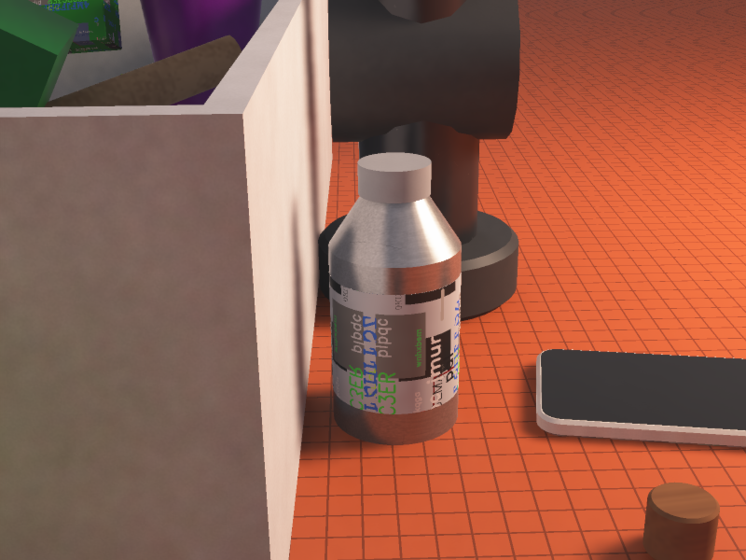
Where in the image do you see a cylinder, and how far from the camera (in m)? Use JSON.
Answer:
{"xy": [681, 523], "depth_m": 0.334}

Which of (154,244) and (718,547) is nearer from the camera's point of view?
(154,244)

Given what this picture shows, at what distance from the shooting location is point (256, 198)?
267mm

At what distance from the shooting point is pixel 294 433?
0.38 meters

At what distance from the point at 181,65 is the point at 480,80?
17.0 cm

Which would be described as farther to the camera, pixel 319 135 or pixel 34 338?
pixel 319 135

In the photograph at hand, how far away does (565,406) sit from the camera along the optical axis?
432 mm

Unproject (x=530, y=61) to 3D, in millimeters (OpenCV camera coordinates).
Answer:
(209, -290, 1313)

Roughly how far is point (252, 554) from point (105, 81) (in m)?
0.33

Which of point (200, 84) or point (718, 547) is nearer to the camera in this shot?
point (718, 547)

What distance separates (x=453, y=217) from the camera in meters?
0.54

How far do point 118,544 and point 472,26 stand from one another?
1.026 feet

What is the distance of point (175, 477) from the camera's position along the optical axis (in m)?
0.28

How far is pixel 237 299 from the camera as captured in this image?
25.8 centimetres

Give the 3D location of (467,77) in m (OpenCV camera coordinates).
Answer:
(0.047, -0.101, 0.494)

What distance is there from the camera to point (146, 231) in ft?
0.82

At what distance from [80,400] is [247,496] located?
0.05 metres

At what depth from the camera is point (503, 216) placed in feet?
2.32
